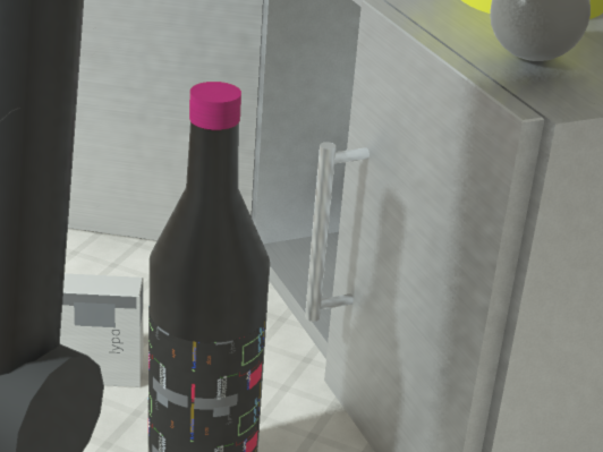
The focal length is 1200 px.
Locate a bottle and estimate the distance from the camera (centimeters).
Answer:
(207,323), 72.6 centimeters

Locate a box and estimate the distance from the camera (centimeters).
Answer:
(105, 324), 89.9 centimeters

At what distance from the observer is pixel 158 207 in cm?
110.0

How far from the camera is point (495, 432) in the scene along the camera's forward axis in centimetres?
74.5

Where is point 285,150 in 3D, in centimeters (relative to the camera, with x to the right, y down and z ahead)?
(-1.5, -6.7, 105.8)

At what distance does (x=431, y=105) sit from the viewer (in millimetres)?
729

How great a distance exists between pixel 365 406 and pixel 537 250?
24.9 cm

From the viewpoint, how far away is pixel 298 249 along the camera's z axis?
109.5 cm

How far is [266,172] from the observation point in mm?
1062

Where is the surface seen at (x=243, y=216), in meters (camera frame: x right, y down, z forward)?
(-0.035, -0.005, 0.722)

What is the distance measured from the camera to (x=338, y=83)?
104.7cm

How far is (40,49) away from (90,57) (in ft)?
1.769

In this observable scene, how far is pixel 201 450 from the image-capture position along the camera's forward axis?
776 millimetres

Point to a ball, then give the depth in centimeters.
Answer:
(540, 11), 68.0 centimeters

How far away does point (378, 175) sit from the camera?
2.656 feet
